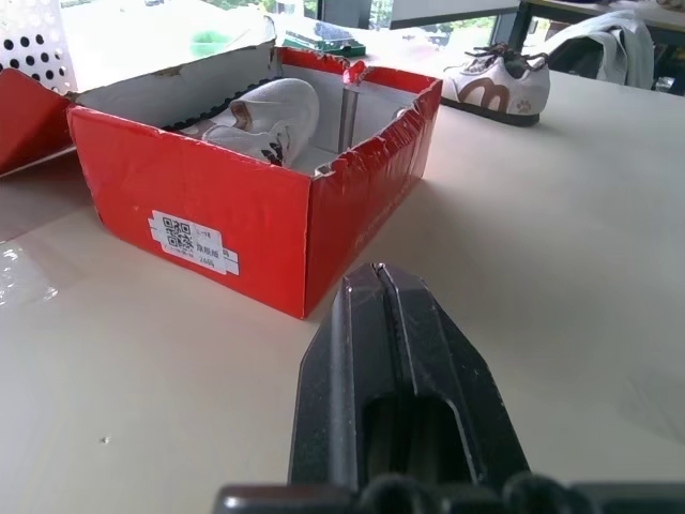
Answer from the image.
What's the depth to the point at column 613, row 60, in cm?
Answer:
70.8 centimetres.
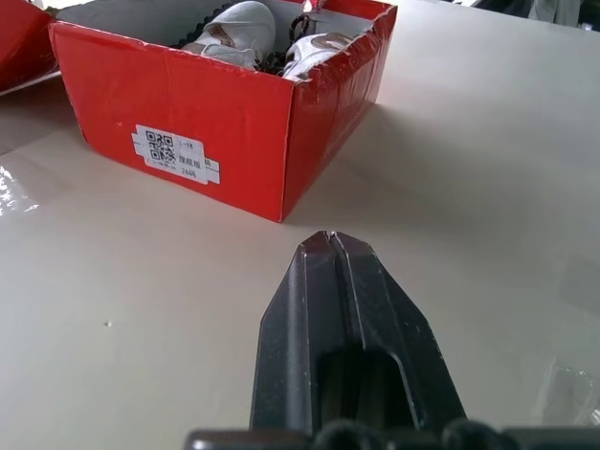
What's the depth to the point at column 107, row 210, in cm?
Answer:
19.1 centimetres.
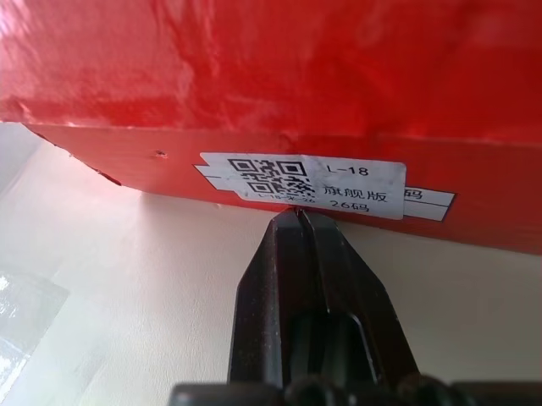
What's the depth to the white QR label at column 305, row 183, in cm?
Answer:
7.7 centimetres.
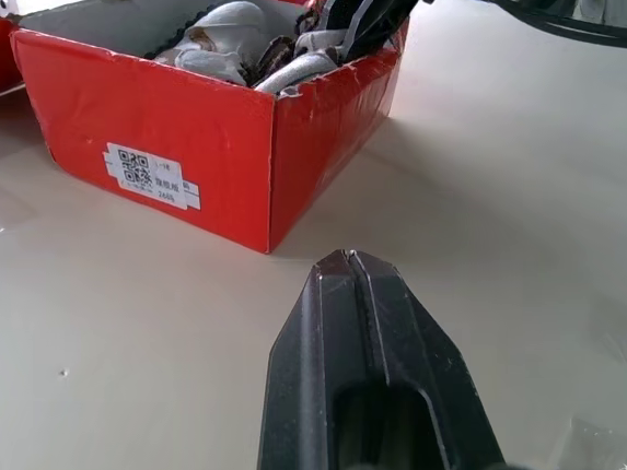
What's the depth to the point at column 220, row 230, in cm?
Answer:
19.9 centimetres.
